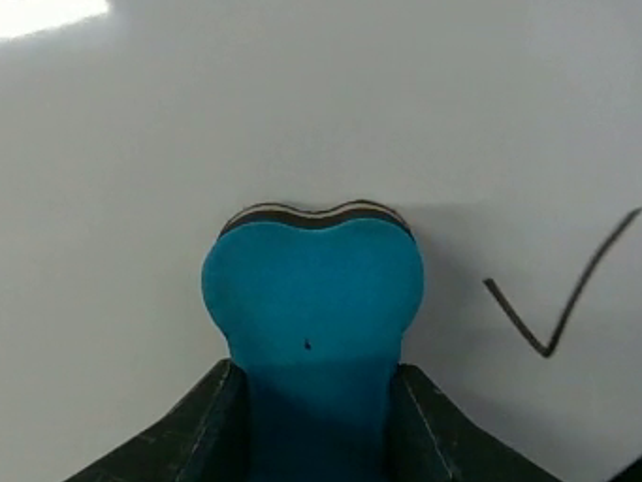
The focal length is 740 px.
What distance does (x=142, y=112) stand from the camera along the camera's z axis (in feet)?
0.523

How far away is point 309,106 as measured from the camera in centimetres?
15.5

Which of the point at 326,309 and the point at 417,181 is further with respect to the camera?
the point at 417,181

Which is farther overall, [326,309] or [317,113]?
[317,113]

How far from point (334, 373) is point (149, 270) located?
56 millimetres

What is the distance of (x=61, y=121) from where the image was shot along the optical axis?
0.532 ft

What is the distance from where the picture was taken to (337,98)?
15.4 centimetres

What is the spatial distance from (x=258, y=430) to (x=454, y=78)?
0.260 ft

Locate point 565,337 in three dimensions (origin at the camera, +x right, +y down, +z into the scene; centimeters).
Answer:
(5.2, 2.1, 15.7)

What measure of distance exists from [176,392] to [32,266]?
44 mm

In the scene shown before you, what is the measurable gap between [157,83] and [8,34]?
34 mm

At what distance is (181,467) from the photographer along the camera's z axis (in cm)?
9.0

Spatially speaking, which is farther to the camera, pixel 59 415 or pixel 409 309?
pixel 59 415

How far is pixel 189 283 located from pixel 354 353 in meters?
0.051

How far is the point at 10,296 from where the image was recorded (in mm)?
172

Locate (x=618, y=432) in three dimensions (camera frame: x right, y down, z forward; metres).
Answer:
(0.065, 0.042, 0.160)

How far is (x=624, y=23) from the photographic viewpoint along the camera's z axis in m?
0.145

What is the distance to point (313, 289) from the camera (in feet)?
0.416

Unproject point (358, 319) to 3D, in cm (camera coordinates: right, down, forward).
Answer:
(0.7, 1.4, 12.9)

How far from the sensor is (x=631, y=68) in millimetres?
147

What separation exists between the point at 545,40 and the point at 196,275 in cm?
8.8
